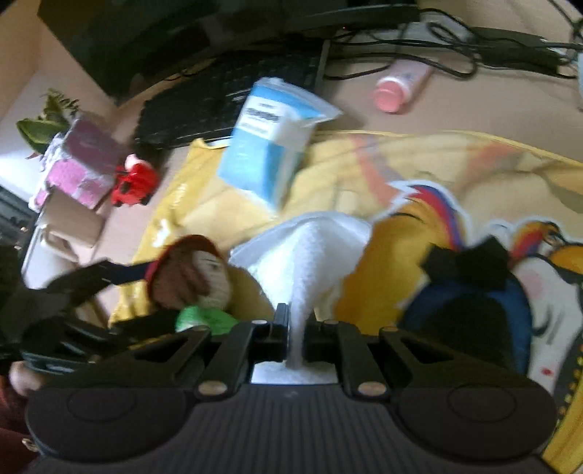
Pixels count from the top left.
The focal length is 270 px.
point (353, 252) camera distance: 0.15 m.
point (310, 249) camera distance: 0.14 m.
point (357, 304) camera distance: 0.18 m.
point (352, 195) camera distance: 0.21 m.
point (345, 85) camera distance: 0.28 m.
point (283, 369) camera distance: 0.10 m.
